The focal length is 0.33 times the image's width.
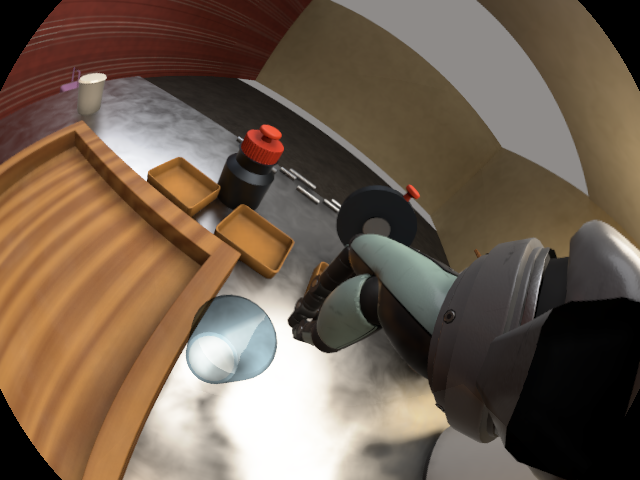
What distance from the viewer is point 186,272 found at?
229 mm

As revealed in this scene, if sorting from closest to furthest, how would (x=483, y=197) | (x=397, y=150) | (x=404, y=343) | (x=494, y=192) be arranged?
(x=404, y=343) → (x=494, y=192) → (x=483, y=197) → (x=397, y=150)

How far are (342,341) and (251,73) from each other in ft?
23.09

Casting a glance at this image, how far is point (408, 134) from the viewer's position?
5.23 meters

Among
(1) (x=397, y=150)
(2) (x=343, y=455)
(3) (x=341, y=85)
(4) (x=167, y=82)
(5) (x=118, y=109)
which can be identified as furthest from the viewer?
(1) (x=397, y=150)

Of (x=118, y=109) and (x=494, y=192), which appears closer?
(x=118, y=109)

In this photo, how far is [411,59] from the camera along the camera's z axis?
3918mm

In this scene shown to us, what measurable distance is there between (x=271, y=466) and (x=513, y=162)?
684.6 cm

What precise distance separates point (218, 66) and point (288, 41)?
8.098 feet

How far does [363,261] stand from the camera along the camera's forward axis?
0.11 metres

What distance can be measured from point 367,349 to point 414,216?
272 mm

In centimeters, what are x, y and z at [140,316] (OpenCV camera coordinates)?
(-19.4, 8.3, 16.1)

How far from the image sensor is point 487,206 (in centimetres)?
416.4

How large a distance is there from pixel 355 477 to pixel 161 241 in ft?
1.45

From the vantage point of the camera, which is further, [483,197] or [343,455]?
[483,197]

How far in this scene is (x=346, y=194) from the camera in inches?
121.89

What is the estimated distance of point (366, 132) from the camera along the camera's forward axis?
5.51 meters

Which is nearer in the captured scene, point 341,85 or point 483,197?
point 483,197

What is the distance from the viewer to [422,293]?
0.205ft

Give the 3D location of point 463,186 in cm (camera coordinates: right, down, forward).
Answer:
(454.7, -169.5, 552.5)

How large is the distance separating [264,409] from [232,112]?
3608mm

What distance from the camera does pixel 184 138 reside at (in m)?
0.41

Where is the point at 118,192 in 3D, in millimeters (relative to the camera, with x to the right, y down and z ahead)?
(-297, -70, 207)
